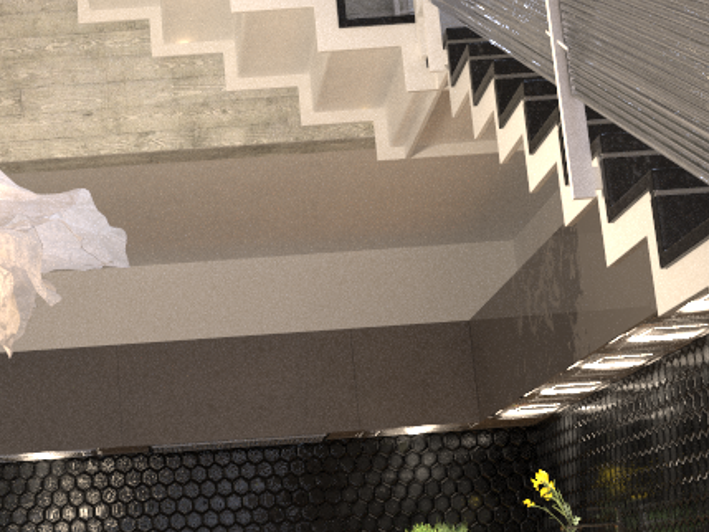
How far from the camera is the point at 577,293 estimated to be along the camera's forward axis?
5.61m

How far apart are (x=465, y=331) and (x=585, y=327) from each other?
212 centimetres

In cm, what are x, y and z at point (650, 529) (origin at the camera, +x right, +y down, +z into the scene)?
(118, 106, 607)

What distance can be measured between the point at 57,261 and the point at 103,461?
13.8ft

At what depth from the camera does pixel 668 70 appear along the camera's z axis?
2735mm

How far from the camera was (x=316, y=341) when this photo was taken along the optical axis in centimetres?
754

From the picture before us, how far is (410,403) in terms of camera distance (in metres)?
7.52

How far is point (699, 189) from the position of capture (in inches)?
118

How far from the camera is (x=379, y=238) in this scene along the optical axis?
7810 millimetres

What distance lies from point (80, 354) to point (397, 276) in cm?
179

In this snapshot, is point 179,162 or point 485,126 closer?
point 485,126

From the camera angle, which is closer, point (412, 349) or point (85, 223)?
point (85, 223)

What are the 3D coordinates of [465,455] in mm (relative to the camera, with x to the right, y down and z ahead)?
(576, 998, 7838)

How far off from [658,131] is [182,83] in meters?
3.45

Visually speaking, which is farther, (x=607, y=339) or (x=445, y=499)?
(x=445, y=499)

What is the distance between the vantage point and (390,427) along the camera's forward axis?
7.48 m

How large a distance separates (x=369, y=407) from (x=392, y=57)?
99.2 inches

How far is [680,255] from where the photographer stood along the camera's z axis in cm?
287

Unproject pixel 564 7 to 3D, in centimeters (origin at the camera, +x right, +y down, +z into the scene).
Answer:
(47, -58, 337)

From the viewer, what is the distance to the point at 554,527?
760 centimetres

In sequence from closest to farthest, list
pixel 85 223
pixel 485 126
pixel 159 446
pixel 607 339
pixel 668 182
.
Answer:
1. pixel 668 182
2. pixel 85 223
3. pixel 485 126
4. pixel 607 339
5. pixel 159 446

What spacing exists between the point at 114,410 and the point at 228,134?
2013 mm

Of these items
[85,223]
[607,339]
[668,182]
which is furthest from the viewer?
[607,339]
